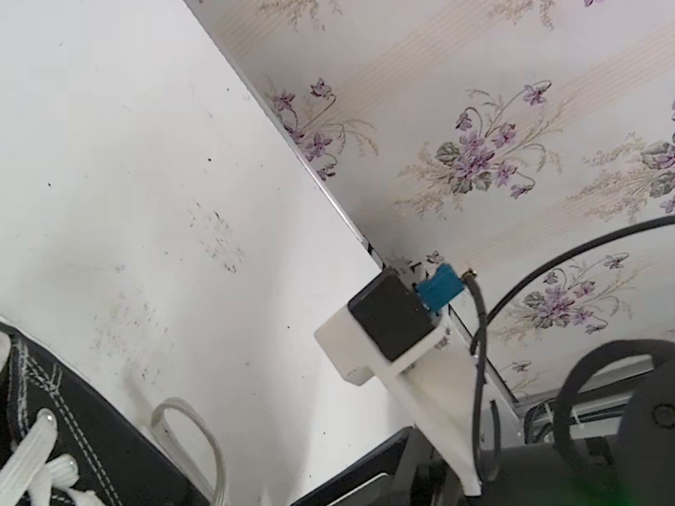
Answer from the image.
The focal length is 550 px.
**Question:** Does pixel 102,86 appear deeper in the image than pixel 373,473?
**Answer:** Yep

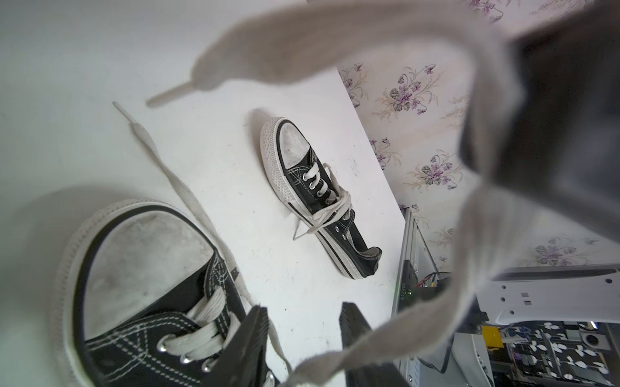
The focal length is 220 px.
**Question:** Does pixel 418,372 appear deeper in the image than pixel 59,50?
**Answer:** Yep

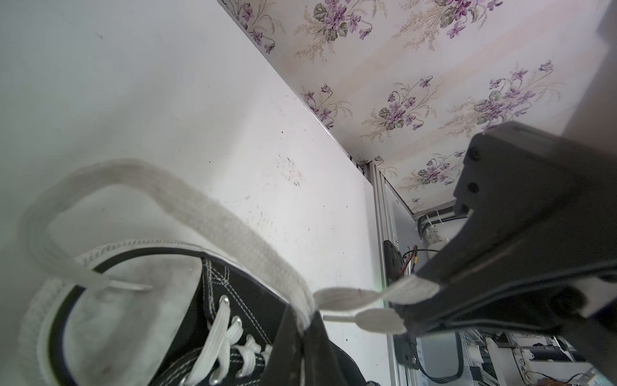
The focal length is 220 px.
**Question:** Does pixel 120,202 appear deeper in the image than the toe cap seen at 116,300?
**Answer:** Yep

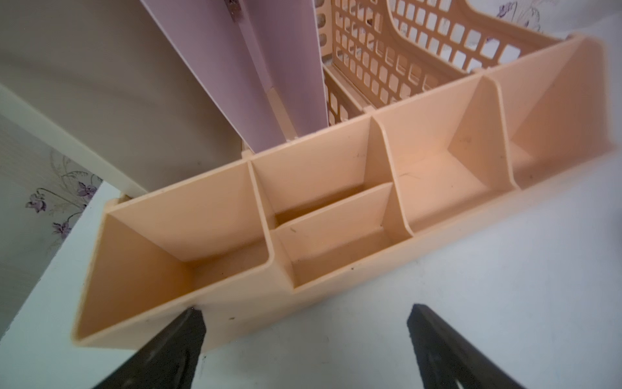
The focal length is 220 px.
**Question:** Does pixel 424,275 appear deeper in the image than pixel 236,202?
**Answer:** Yep

